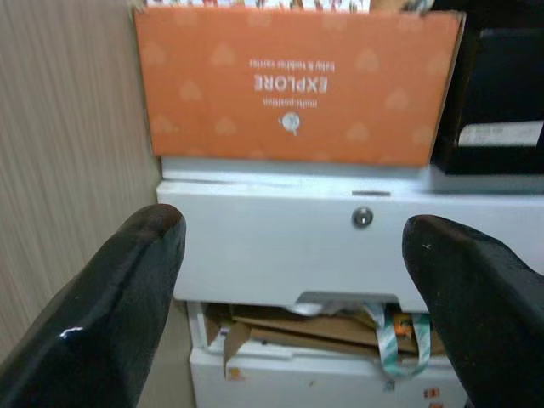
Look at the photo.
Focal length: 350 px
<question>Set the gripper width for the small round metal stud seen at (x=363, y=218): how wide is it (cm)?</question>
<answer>Approximately 2.2 centimetres.</answer>
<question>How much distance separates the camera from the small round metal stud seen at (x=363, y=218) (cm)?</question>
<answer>35.4 centimetres or so.</answer>
